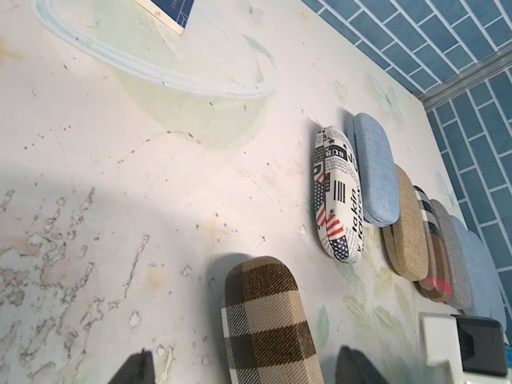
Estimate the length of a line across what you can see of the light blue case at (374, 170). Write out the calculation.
Physical span ≈ 15.2 cm
Edges: (362, 113), (387, 225)
Span in the image = √((387 - 362)² + (225 - 113)²) = 115 px
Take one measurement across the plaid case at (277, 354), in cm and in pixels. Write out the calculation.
Physical span ≈ 5.4 cm
Edges: (229, 367), (313, 346)
Span in the image = √((313 - 229)² + (367 - 346)²) = 87 px
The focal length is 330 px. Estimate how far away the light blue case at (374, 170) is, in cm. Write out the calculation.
Distance from the camera = focal length × physical span / span in the image = 330 × 15.2 / 115 = 43.6 cm
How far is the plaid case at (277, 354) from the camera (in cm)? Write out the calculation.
Distance from the camera = focal length × physical span / span in the image = 330 × 5.4 / 87 = 20.5 cm
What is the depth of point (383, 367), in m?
0.346
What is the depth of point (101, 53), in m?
0.261
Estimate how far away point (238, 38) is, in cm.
39.6
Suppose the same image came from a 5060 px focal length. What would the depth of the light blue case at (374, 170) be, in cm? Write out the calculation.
Distance from the camera = focal length × physical span / span in the image = 5060 × 15.2 / 115 = 668.8 cm
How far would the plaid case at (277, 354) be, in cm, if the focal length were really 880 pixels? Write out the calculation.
Distance from the camera = focal length × physical span / span in the image = 880 × 5.4 / 87 = 54.6 cm
